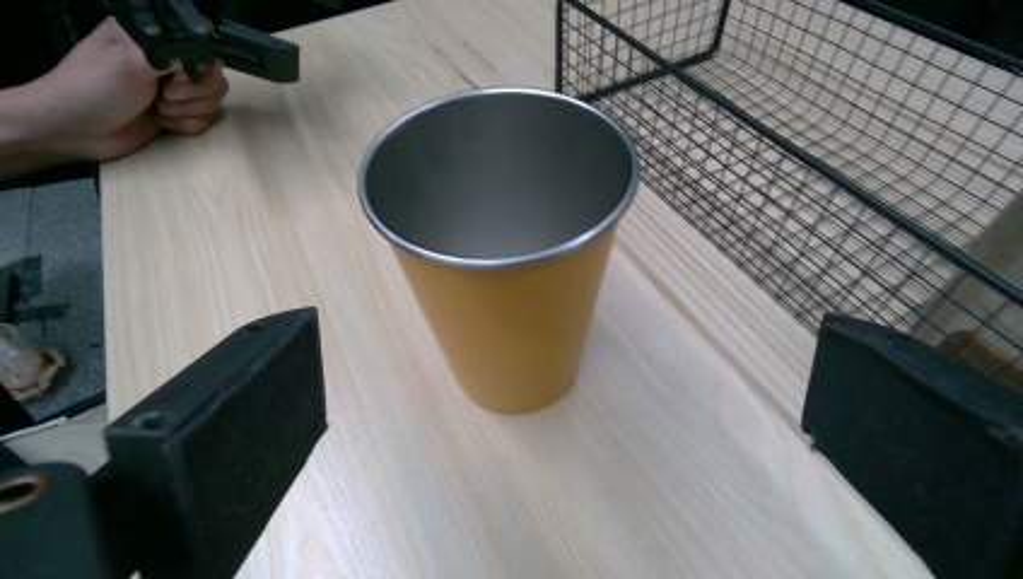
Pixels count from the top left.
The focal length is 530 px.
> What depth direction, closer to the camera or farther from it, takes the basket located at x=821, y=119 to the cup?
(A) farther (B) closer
B
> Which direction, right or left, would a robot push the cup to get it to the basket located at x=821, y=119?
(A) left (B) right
B
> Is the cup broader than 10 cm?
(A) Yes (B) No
B
